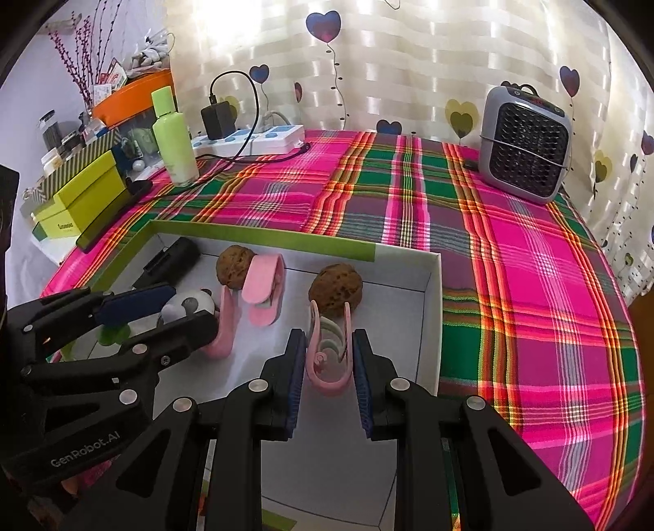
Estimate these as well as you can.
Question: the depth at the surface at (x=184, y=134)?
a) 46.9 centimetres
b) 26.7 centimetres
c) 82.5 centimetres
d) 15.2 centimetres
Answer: b) 26.7 centimetres

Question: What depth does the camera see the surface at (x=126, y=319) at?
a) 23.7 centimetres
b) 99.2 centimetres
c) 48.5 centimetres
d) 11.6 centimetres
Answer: d) 11.6 centimetres

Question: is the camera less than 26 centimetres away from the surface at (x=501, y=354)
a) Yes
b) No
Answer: a) Yes

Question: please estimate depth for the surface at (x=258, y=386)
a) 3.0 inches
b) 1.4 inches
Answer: a) 3.0 inches

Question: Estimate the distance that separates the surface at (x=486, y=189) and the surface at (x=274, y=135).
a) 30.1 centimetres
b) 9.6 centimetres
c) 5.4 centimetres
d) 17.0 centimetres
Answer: a) 30.1 centimetres

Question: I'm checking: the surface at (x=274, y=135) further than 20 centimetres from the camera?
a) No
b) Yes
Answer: b) Yes

